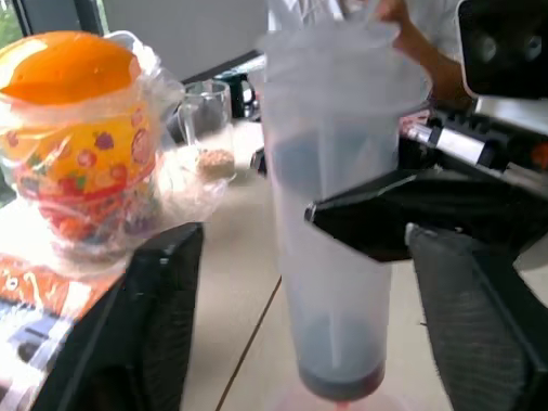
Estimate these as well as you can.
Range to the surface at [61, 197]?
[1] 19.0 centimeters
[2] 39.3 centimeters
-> 2
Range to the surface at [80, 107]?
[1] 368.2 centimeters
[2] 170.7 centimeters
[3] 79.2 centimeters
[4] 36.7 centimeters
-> 4
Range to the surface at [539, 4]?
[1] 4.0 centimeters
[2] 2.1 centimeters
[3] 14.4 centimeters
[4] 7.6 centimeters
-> 3
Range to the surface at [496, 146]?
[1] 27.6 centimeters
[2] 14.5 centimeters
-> 2
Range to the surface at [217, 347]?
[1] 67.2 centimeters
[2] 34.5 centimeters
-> 2
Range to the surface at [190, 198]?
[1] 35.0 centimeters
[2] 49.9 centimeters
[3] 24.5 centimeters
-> 2
